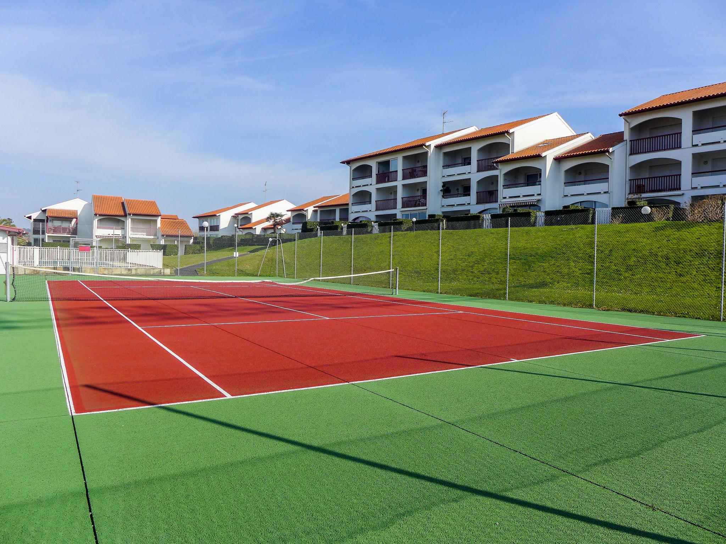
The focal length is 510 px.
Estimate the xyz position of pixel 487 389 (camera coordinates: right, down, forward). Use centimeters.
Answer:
(152, 143, 619)

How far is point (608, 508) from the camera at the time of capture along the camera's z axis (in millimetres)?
3264

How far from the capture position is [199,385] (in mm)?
6188

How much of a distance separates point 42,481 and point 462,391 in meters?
4.28

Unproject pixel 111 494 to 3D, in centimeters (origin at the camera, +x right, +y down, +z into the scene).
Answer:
(-165, 146, 334)

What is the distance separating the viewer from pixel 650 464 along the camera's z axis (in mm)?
3967

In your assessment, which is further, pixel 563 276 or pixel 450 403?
pixel 563 276

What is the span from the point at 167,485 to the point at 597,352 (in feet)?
25.0

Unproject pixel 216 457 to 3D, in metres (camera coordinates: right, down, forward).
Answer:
(-1.14, 1.44, 3.96)

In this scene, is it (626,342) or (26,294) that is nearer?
(626,342)

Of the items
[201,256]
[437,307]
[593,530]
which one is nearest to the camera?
[593,530]

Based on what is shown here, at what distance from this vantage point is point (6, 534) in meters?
2.86

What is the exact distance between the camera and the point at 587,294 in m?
18.9

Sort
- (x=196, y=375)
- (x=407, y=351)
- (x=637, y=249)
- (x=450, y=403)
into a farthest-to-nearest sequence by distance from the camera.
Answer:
1. (x=637, y=249)
2. (x=407, y=351)
3. (x=196, y=375)
4. (x=450, y=403)

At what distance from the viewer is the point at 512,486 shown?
354cm

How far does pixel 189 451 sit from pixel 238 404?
4.39ft

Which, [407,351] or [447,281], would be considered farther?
[447,281]

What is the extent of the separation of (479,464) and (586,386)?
312cm

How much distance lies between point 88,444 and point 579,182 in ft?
117

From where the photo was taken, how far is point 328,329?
11141 mm

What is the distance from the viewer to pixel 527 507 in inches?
128

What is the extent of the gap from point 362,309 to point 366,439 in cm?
1136

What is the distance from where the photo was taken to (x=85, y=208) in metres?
66.2
